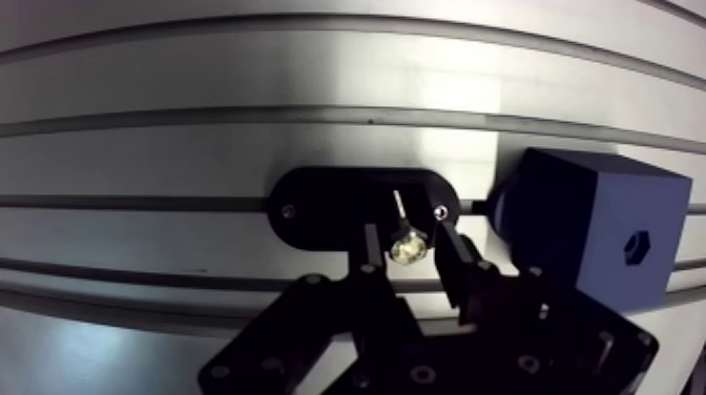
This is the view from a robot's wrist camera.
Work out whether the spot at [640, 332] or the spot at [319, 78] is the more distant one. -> The spot at [319, 78].
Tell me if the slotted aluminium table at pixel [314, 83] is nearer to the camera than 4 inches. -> Nope.
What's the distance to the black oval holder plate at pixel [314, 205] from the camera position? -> Roughly 8.3 inches.
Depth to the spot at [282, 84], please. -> Roughly 8.1 inches.
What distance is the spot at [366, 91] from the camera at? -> Roughly 8.1 inches.
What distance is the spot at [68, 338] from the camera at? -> Roughly 9.2 inches.
